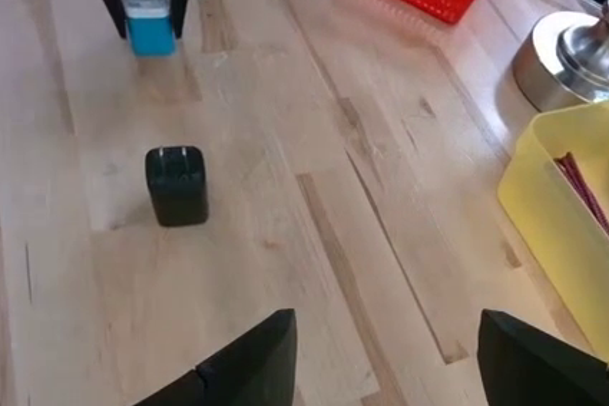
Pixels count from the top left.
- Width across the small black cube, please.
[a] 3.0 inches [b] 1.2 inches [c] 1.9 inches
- [b] 1.2 inches
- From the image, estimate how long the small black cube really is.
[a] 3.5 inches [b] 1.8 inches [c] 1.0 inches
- [b] 1.8 inches
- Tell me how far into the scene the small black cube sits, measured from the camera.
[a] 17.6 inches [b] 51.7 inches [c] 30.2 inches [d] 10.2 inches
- [d] 10.2 inches
